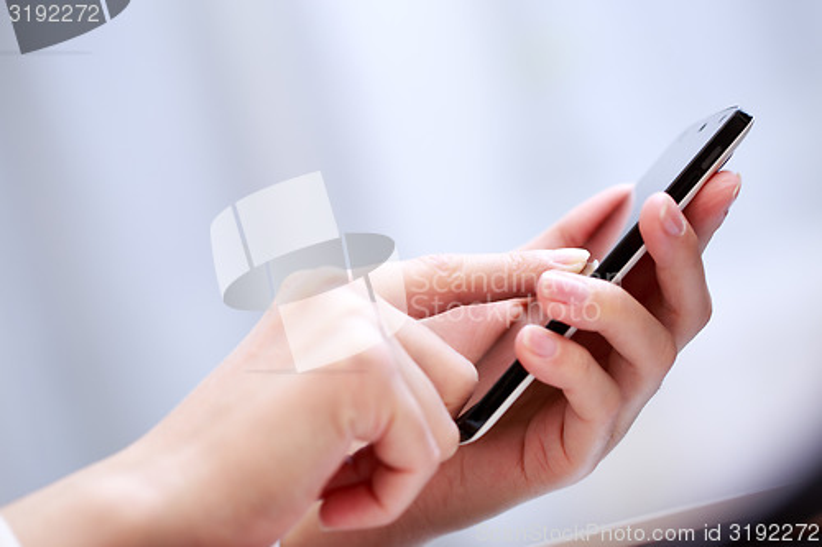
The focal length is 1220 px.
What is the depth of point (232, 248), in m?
0.359
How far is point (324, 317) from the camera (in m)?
0.316
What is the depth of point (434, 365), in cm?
32.9
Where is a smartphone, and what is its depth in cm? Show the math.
Pixel: (618, 258)
Opposite edges: (461, 439), (737, 107)
Apparent size = sqrt((737 - 461)^2 + (439 - 107)^2) = 432 px
True size ≈ 13.0 cm
Depth = focal length * true size / apparent size = 1220 * 13.0 / 432 = 36.7 cm
